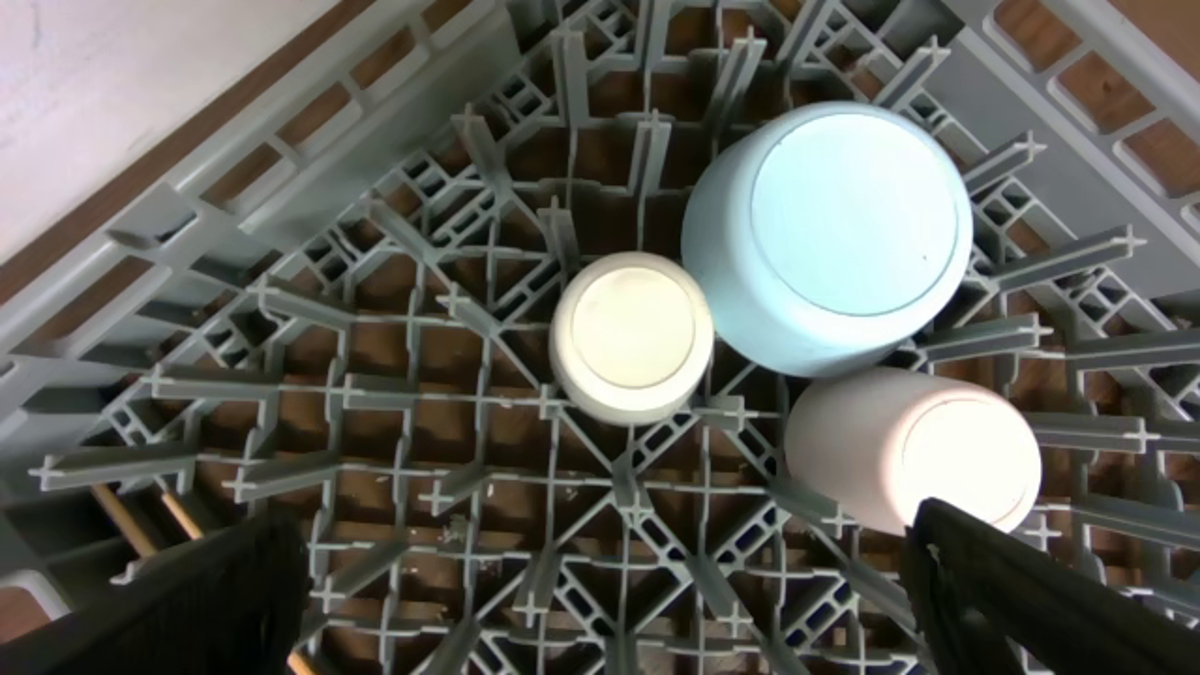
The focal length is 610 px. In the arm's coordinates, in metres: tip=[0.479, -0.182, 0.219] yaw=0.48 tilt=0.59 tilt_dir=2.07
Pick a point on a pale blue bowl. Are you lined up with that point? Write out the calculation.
Pale blue bowl: at (827, 222)
Where the gripper would land: (604, 473)
Error right in the image: about 0.085 m
Error up in the image: about 0.099 m
Image right, in the arm's axes = (cos(yaw), sin(yaw)) = (cos(0.48), sin(0.48)) = (0.887, 0.462)
Image up, in the arm's axes = (-sin(yaw), cos(yaw)) = (-0.462, 0.887)
Move = error right * image right + error up * image up = 0.085 * (0.887, 0.462) + 0.099 * (-0.462, 0.887) = (0.030, 0.127) m
Goal = tip + move = (0.479, -0.182) + (0.030, 0.127) = (0.509, -0.055) m
Distance to move = sqrt(0.030^2 + 0.127^2) = 0.130 m
Lined up (within 0.02 m)? 0.130 >= 0.02, so no
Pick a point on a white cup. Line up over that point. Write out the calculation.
White cup: at (906, 437)
Where the gripper would land: (604, 473)
Error right in the image: about 0.109 m
Error up in the image: about 0.017 m
Image right, in the arm's axes = (cos(yaw), sin(yaw)) = (cos(0.48), sin(0.48)) = (0.887, 0.462)
Image up, in the arm's axes = (-sin(yaw), cos(yaw)) = (-0.462, 0.887)
Move = error right * image right + error up * image up = 0.109 * (0.887, 0.462) + 0.017 * (-0.462, 0.887) = (0.089, 0.065) m
Goal = tip + move = (0.479, -0.182) + (0.089, 0.065) = (0.568, -0.117) m
Distance to move = sqrt(0.089^2 + 0.065^2) = 0.110 m
Lined up before moving (within 0.02 m)? 0.110 >= 0.02, so no
